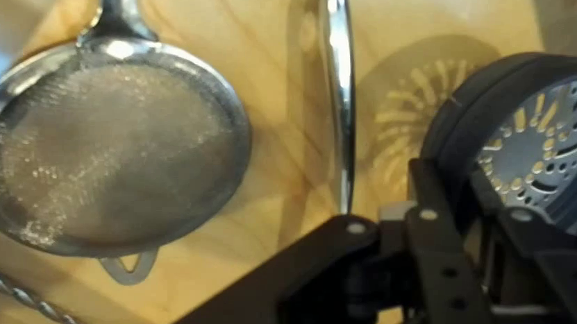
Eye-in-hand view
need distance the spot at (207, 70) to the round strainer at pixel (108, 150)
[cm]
3.7
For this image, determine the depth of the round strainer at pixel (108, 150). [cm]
15.8
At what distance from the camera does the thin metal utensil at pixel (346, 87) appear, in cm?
16.0
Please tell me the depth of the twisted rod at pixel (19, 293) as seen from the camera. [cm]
17.5
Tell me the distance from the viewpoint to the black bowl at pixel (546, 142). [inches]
7.0
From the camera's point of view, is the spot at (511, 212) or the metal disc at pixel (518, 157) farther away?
metal disc at pixel (518, 157)
